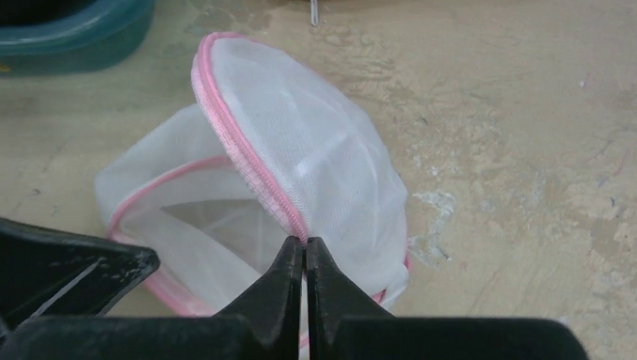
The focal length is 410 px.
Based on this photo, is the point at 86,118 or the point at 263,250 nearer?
the point at 263,250

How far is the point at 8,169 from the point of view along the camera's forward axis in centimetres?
28.8

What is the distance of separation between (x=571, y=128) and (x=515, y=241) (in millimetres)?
107

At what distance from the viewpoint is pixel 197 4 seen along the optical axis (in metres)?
0.334

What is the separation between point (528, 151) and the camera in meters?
0.326

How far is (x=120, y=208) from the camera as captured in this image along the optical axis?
224mm

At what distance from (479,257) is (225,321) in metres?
0.299

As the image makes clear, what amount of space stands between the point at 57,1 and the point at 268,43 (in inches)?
5.78

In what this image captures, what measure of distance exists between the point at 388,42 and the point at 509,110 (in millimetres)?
112

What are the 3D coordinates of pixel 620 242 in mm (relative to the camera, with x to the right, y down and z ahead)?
(232, 48, 314)

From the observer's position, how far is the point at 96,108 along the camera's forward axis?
12.02 inches

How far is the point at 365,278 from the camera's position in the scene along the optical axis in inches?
7.30

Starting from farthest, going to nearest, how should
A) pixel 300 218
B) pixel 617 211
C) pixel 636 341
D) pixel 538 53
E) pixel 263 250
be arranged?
pixel 538 53 → pixel 617 211 → pixel 636 341 → pixel 263 250 → pixel 300 218

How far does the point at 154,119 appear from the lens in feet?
1.007

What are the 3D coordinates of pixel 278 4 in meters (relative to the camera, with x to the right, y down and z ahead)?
(-0.033, -0.143, 0.340)

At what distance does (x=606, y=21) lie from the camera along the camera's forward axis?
36.3 cm

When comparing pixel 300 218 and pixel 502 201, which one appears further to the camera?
pixel 502 201

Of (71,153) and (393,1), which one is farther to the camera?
(393,1)

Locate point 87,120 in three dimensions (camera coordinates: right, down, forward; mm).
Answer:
(-173, -44, 302)

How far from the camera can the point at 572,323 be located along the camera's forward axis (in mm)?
295

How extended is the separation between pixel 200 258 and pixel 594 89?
0.339m

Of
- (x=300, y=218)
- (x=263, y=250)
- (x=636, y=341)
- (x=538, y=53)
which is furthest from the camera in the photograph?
(x=538, y=53)

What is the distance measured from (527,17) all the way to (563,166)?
0.435 ft
